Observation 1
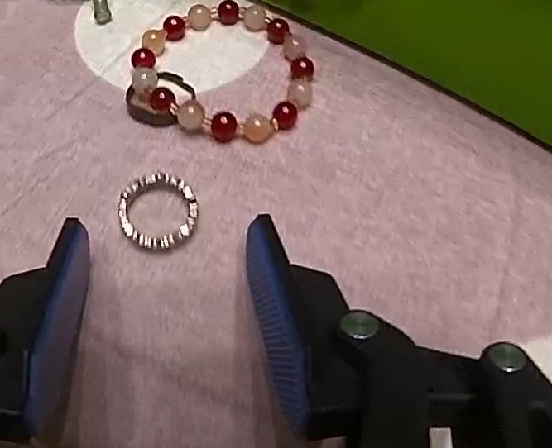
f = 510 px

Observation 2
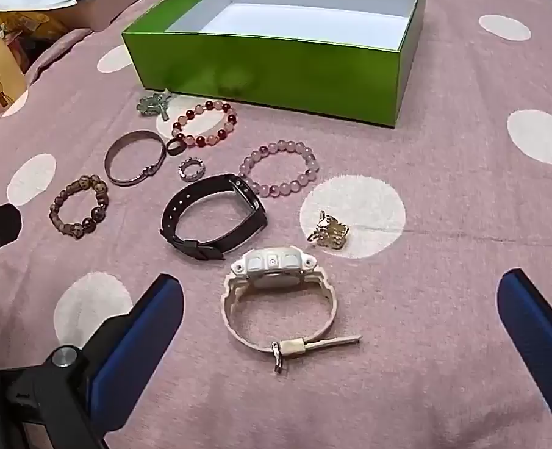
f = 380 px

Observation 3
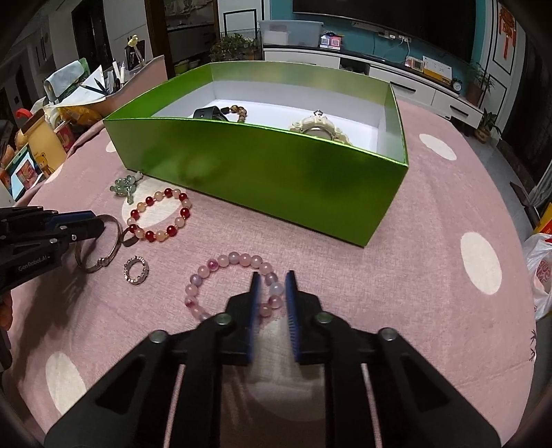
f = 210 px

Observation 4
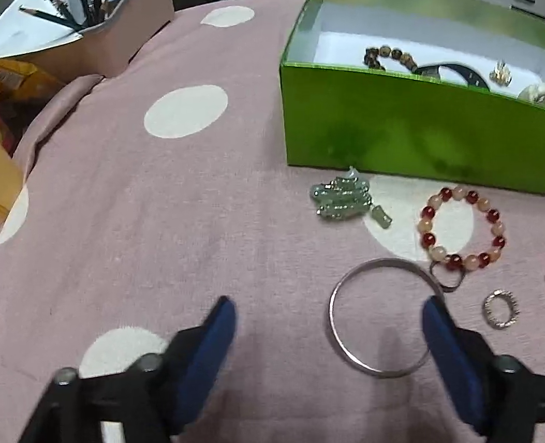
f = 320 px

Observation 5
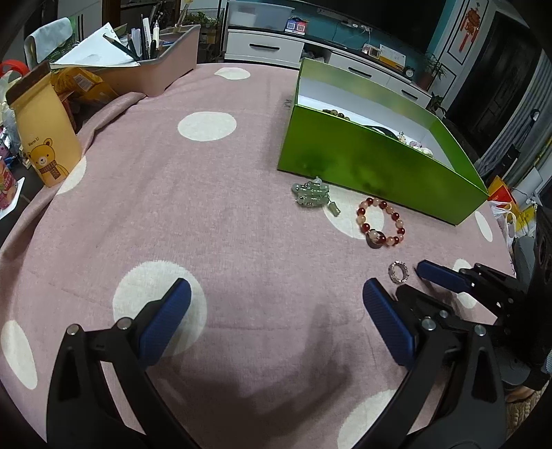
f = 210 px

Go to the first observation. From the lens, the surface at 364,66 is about 6.5 inches away.
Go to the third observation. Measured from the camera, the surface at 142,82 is 13.0 inches away.
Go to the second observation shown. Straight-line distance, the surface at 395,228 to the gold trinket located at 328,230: 1.8 inches.
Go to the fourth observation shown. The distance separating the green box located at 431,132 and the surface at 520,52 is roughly 9.9 inches.
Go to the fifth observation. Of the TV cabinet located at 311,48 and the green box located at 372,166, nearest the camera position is the green box.
